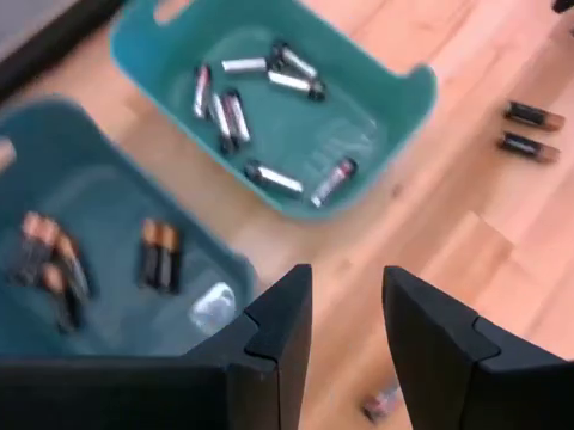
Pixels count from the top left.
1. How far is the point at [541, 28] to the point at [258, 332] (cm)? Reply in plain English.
The point at [541, 28] and the point at [258, 332] sit about 42.7 cm from each other.
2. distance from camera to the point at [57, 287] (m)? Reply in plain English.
The z-distance from the camera to the point at [57, 287] is 0.287 m.
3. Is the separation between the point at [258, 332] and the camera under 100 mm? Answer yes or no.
yes
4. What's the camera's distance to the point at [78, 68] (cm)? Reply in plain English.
The range from the camera to the point at [78, 68] is 35.0 cm.
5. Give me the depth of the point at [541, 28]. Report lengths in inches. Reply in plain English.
Seen from the camera, the point at [541, 28] lies at a depth of 13.8 in.
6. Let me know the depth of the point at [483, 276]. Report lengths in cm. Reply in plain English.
From the viewpoint of this photo, the point at [483, 276] is 29.2 cm away.
